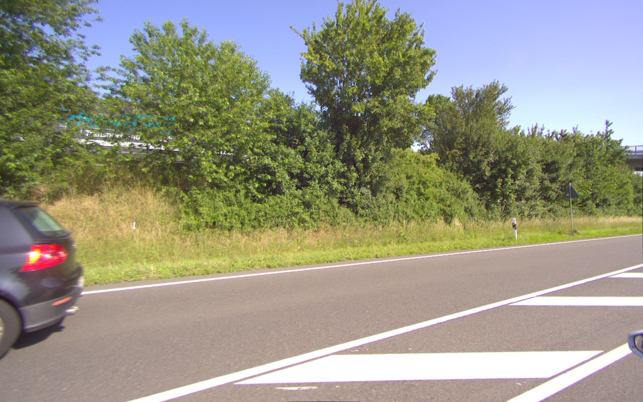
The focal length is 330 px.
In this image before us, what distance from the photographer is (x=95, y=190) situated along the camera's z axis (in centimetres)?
1052

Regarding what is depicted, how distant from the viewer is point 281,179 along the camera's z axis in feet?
39.9

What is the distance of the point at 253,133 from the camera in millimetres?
11945

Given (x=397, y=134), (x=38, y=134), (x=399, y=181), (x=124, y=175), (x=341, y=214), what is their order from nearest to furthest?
(x=38, y=134), (x=124, y=175), (x=341, y=214), (x=397, y=134), (x=399, y=181)

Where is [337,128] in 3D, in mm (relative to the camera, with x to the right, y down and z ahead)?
(590, -3142, 14409)

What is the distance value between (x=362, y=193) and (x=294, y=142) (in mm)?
3642

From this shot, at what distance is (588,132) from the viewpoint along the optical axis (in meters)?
29.3

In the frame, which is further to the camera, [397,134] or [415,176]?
[415,176]

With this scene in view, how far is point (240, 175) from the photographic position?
1252 centimetres

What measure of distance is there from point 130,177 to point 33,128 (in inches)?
112

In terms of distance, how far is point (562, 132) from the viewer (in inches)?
1065

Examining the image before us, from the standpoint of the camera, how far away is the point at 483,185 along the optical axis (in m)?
20.9

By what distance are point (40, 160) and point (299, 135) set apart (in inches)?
340

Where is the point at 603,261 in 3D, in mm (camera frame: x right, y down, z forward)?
(7430, 1479, 8762)

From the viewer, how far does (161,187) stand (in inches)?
453

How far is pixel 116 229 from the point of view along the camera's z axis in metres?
3.77

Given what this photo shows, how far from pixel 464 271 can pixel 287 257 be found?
4.15m

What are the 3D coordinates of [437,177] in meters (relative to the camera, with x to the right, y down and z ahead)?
(6.59, -1.47, 19.11)

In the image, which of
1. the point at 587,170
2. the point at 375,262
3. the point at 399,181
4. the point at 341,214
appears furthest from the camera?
the point at 587,170

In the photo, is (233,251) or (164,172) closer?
(233,251)

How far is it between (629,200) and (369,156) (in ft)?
123

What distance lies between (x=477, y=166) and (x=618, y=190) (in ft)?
65.0

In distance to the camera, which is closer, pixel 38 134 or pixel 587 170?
pixel 38 134
